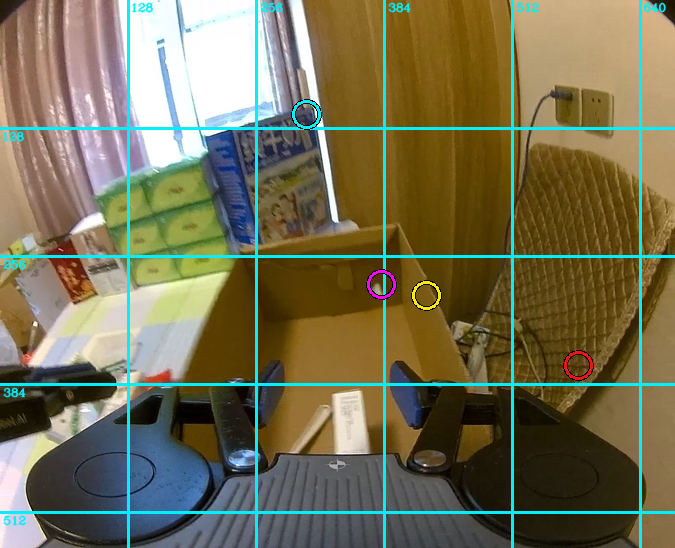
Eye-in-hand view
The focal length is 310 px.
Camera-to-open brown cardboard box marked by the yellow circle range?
28.6 centimeters
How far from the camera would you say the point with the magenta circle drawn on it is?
43.6 centimeters
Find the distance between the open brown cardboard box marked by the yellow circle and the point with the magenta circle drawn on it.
15.2 centimeters
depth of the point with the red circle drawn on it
47.9 centimeters
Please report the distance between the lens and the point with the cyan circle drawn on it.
57.6 centimeters
